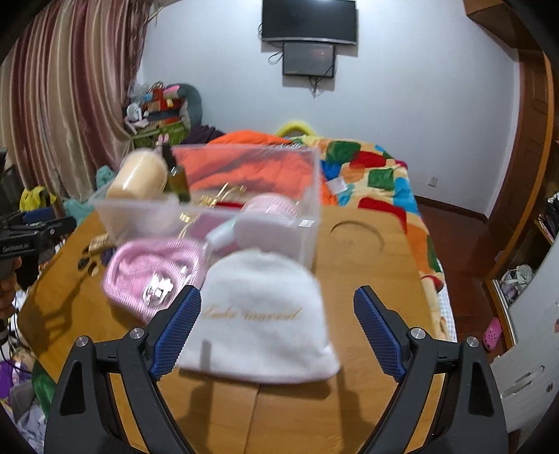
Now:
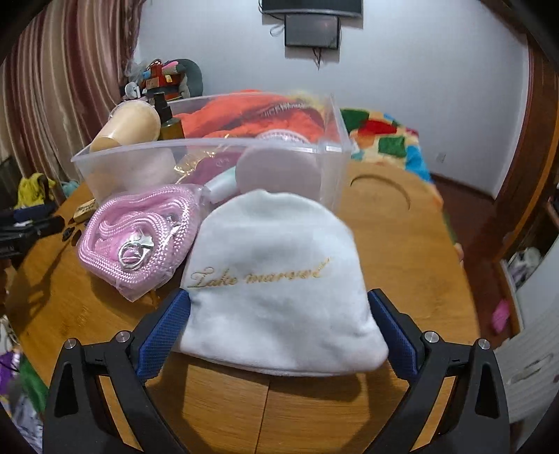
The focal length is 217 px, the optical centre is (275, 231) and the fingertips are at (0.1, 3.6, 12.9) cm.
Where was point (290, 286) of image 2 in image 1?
[276, 324]
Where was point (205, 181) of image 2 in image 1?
[208, 230]
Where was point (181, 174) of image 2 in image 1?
[187, 222]
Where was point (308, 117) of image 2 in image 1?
[300, 158]
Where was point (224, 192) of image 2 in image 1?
[223, 240]
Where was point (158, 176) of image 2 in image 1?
[167, 222]
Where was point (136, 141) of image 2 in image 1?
[148, 193]
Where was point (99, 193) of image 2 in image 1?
[112, 230]
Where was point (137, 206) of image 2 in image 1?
[153, 252]
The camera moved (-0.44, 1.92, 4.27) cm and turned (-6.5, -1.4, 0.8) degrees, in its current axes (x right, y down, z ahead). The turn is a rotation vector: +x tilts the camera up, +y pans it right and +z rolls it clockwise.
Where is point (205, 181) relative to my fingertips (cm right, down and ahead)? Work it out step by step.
Same point in image 1: (208, 230)
Lens distortion: too large to triangulate
Estimated depth: about 13.8 cm
Right of the camera: about -4.7 cm
Down from the camera: about -3.4 cm
From the fingertips = (right, down, depth) - fingertips = (-4.7, -3.4, 13.8) - (0.1, 3.6, 12.9) = (-4.8, -7.0, 0.9) cm
Between the fingers? no
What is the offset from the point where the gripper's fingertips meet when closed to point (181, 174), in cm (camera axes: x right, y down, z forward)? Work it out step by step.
Same point in image 1: (187, 222)
Lens distortion: too large to triangulate
Estimated depth: about 13.8 cm
Right of the camera: about -6.6 cm
Down from the camera: about -4.0 cm
From the fingertips = (right, down, depth) - fingertips = (-6.6, -4.0, 13.8) - (0.1, 3.6, 12.9) = (-6.7, -7.6, 0.9) cm
Between the fingers? no
